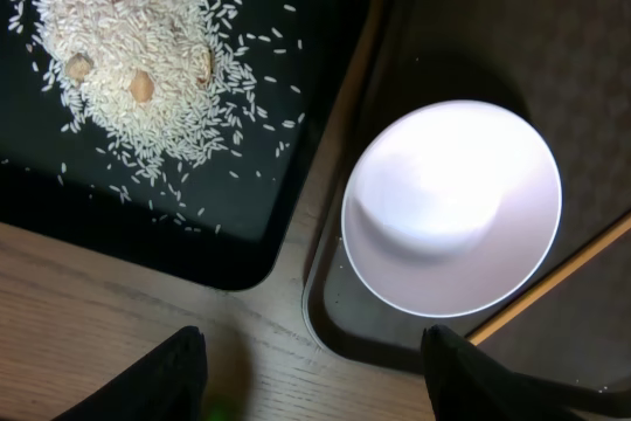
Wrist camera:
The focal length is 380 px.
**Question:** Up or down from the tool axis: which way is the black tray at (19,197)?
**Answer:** It's down.

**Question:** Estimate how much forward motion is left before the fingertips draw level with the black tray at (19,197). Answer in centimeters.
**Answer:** 14.3 centimeters or so.

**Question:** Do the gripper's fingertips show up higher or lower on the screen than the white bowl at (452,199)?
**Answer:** The gripper's fingertips are lower in the picture.

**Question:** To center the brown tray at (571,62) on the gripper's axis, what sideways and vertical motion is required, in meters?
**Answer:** Go 0.159 meters right and 0.053 meters up.

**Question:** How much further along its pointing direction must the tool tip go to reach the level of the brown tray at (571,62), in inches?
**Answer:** The brown tray at (571,62) is 6.9 inches ahead.

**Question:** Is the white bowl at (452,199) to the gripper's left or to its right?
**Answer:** It's right for the white bowl at (452,199).

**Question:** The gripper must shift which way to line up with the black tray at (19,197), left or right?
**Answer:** Pretty sure it's left.

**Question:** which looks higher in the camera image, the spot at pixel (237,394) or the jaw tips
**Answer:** The jaw tips are higher in the camera image.

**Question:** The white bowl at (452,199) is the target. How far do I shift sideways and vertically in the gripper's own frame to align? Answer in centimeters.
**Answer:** You'd move 9.0 centimeters right and 2.7 centimeters down.

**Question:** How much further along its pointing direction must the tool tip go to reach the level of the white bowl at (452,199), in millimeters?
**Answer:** Still 150 millimeters.

